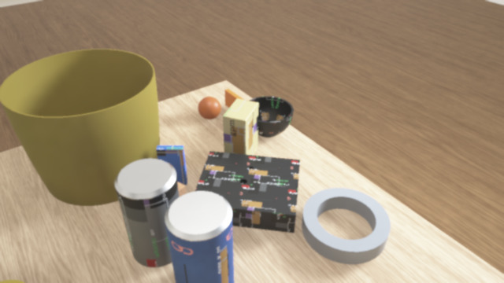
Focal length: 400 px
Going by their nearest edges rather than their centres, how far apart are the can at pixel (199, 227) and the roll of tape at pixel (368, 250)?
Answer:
10.7 cm
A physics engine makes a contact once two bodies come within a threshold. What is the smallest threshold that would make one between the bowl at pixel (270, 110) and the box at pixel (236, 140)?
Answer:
1.2 cm
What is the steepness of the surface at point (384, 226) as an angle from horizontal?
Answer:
0 deg
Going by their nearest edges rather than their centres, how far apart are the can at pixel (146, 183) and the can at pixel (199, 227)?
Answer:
1.7 cm
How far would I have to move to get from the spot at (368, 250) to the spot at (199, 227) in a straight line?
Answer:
22.1 cm
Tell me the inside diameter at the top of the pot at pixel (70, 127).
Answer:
19.4 cm
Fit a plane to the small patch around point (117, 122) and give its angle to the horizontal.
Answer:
88 deg
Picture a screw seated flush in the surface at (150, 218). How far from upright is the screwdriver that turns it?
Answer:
90 deg
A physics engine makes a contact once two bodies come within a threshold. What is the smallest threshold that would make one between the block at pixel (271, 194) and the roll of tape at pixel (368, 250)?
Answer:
0.9 cm
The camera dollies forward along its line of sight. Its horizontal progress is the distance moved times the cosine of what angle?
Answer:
36 deg
